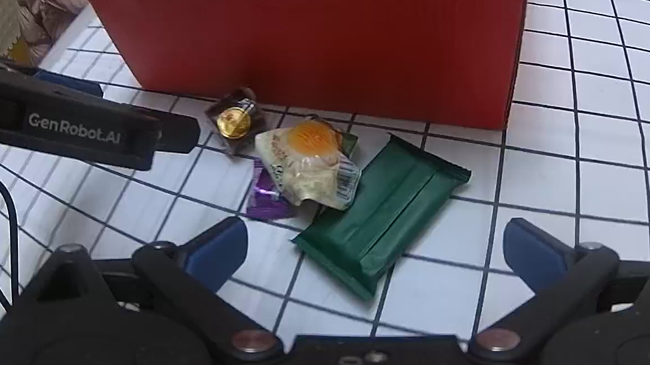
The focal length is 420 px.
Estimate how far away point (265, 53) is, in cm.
23.1
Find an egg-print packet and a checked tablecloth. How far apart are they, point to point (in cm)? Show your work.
Egg-print packet: pixel (308, 163), depth ≈ 20.5 cm
Checked tablecloth: pixel (637, 91), depth ≈ 25.3 cm
Difference across the image ≈ 22.3 cm
Depth difference = 25.3 − 20.5 = 4.8 cm
Distance = √(difference across the image² + depth difference²) = √(22.3² + 4.8²) = 22.8 cm
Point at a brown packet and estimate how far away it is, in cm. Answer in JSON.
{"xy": [236, 122], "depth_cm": 24.2}
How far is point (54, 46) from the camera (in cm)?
37.8
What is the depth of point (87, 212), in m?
0.235
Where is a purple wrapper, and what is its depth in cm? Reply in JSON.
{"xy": [267, 200], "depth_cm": 22.3}
